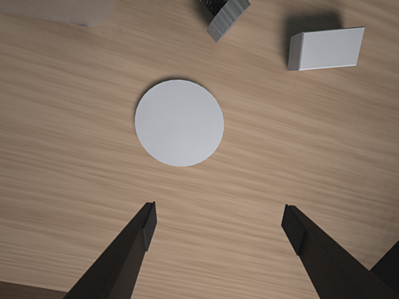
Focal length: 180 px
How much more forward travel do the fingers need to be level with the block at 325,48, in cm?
Around 9.8 cm
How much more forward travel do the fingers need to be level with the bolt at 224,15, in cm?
Around 8.2 cm
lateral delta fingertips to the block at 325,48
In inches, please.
Right by 3.8 in
